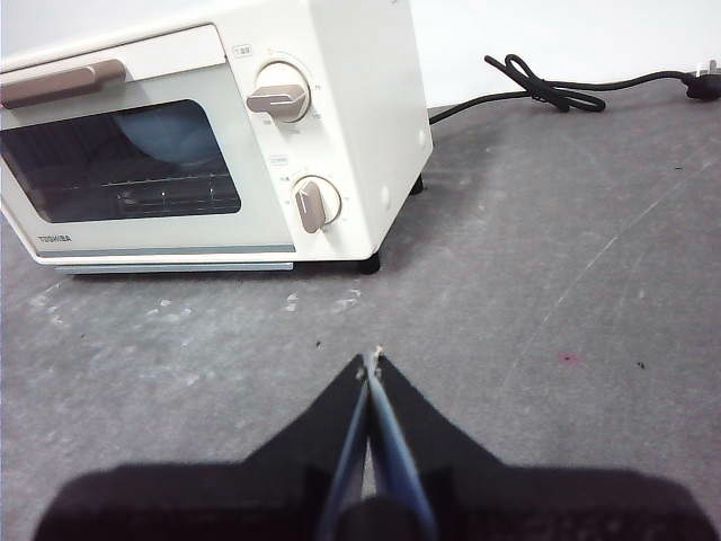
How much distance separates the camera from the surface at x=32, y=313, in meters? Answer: 0.474 meters
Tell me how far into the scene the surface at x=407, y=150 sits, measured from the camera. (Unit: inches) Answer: 17.3 inches
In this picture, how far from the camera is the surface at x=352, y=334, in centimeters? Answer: 34.8 centimeters
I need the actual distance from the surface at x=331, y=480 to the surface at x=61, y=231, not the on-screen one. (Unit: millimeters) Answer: 486 millimeters
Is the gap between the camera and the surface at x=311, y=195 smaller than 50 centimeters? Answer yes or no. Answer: yes
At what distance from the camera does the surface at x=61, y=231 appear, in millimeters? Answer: 469 millimeters
